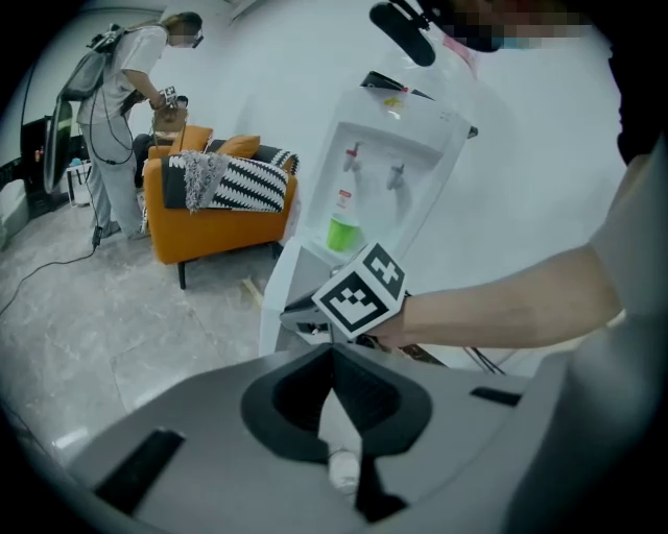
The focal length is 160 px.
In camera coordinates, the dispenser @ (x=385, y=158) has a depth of twelve inches.
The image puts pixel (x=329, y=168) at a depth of fourteen inches.
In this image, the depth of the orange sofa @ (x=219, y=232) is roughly twenty-three inches.
